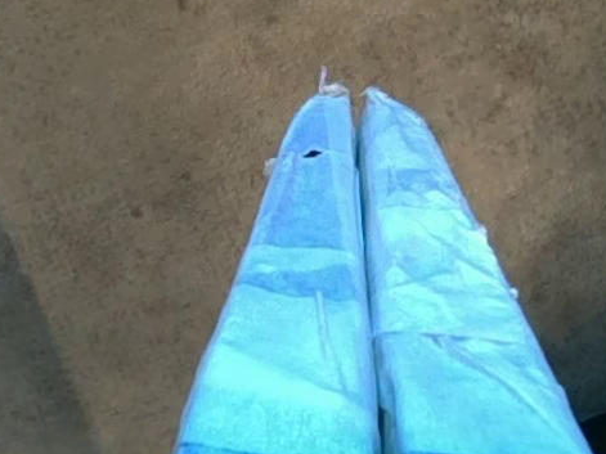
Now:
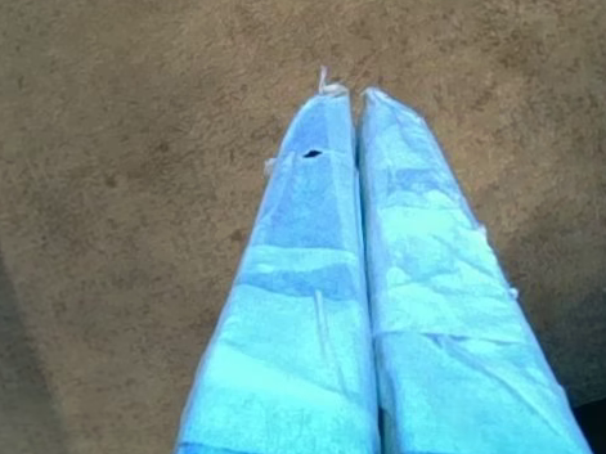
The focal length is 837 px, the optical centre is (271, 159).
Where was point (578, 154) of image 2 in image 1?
[592, 160]
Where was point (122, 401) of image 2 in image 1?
[159, 429]
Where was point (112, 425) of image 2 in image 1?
[150, 452]
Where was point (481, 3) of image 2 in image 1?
[486, 17]
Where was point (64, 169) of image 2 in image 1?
[91, 202]
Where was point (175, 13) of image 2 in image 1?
[190, 46]
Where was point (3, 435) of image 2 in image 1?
out of view
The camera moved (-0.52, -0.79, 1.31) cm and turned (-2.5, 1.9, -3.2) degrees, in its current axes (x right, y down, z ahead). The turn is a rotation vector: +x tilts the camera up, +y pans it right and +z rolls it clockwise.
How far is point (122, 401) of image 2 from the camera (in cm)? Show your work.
Match in image 1: (159, 429)
Lens distortion: small
Without the rotation = (159, 429) rotated by (2.5, -1.9, 3.2) degrees = (118, 383)
Shift in y = 383 - 401 = -18 px
Pixels from centre = 383 - 159 = 224 px
Depth = (focal length · move down - pixels from centre · move ahead) / shift = (837 · (-0.79) - 224 · 1.31) / (-18) = (-661.23 - 293.44) / (-18) = -954.67 / (-18) = 53.0 cm
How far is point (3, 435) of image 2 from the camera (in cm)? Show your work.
Match in image 1: out of view, so can't triangulate
Depth ≈ 54.9 cm
